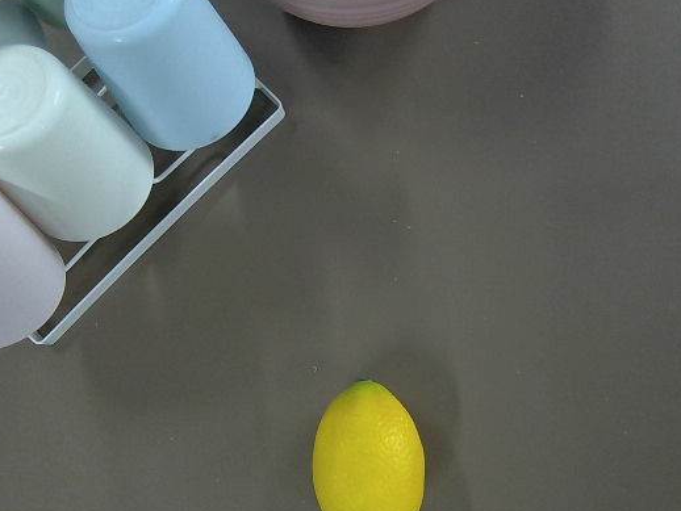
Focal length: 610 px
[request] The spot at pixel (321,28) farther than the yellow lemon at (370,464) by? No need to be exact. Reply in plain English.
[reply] By about 109 millimetres.
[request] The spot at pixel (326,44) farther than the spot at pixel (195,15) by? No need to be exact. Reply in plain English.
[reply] By about 153 millimetres.
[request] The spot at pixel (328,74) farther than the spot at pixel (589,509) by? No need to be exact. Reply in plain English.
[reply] By about 64 millimetres.
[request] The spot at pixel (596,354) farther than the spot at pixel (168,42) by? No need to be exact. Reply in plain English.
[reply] By about 107 millimetres.
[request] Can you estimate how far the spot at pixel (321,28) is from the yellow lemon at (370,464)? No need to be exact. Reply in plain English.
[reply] Around 297 millimetres.
